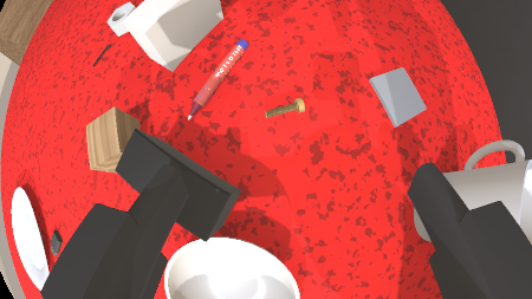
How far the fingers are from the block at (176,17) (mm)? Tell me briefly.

From the end effector fingertips to the block at (176,17) it is 155 millimetres.

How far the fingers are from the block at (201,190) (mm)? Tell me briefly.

From the end effector fingertips to the block at (201,190) it is 53 millimetres.

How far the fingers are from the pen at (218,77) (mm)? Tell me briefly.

From the end effector fingertips to the pen at (218,77) it is 119 millimetres.

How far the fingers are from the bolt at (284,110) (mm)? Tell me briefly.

From the end effector fingertips to the bolt at (284,110) it is 86 millimetres.

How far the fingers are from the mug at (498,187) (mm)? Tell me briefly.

From the end effector fingertips to the mug at (498,187) it is 133 millimetres.

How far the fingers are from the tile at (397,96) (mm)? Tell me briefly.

From the end effector fingertips to the tile at (397,96) it is 154 millimetres.

